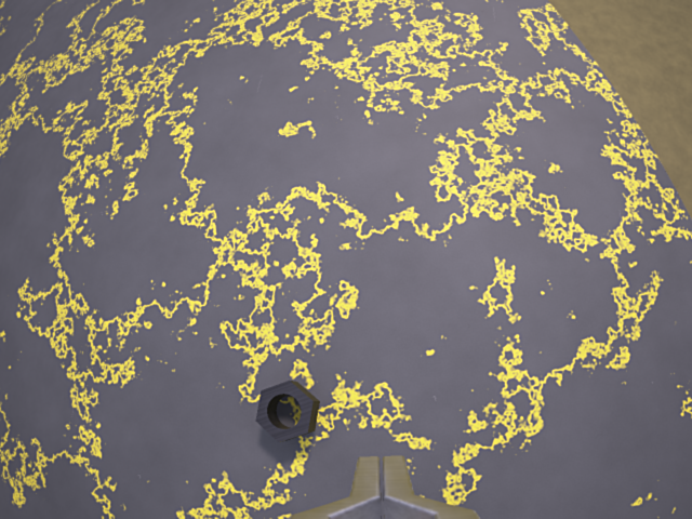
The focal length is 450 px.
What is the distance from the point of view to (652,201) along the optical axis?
261 millimetres

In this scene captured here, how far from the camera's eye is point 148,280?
30.9 cm

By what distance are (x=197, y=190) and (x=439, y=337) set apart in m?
0.204

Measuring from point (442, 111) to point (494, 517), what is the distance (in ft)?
0.891

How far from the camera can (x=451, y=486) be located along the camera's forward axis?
0.233 meters

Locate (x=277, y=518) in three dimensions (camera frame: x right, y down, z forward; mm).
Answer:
(-44, 158, 244)

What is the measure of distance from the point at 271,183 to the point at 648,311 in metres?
0.269

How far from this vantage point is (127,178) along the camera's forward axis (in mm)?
343

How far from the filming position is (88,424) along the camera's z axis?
284 millimetres

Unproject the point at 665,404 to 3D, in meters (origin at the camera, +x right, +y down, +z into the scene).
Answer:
(0.196, 0.091, 0.221)

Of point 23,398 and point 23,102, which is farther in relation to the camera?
point 23,102

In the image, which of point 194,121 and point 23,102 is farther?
point 23,102

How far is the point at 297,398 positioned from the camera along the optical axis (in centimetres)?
24.9

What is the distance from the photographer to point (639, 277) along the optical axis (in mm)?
248

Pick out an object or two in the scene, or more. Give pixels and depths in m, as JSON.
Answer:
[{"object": "nut", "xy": [270, 411], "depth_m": 0.255}]

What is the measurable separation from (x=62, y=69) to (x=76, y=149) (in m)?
0.144

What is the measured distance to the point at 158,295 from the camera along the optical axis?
30.4 cm

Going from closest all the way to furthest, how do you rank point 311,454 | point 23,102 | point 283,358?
point 311,454 → point 283,358 → point 23,102
